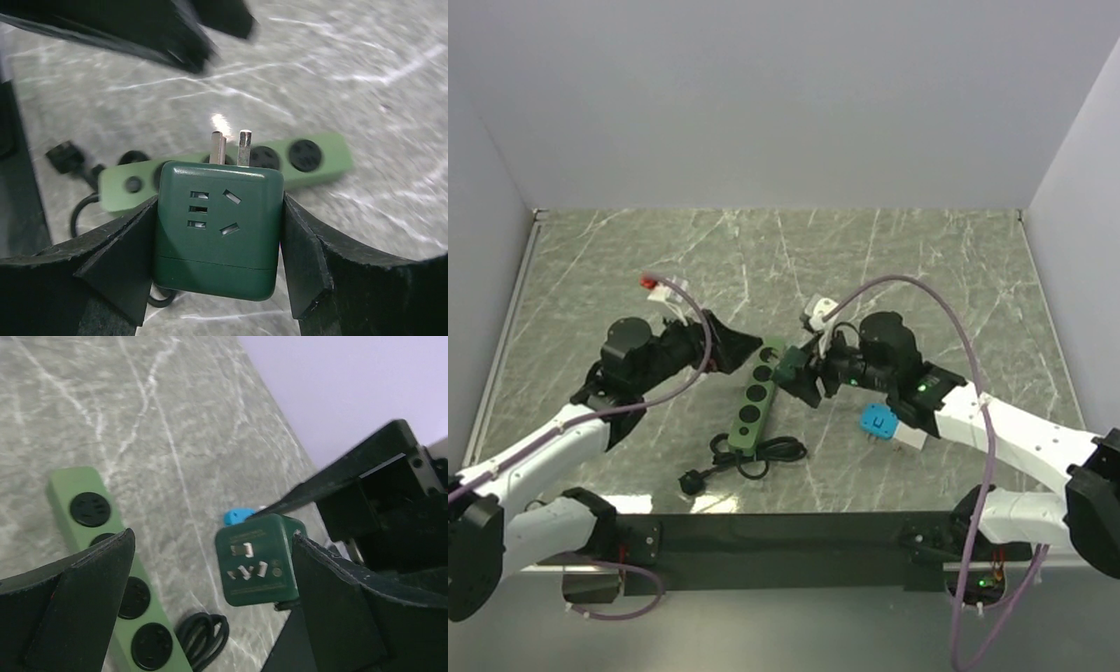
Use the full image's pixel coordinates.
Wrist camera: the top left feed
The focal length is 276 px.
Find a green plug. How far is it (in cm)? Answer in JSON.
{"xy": [218, 227], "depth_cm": 11.7}
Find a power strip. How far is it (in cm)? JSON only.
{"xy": [318, 159], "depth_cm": 27.6}
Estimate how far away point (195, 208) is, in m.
0.12
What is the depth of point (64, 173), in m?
0.32
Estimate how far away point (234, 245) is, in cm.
11.6
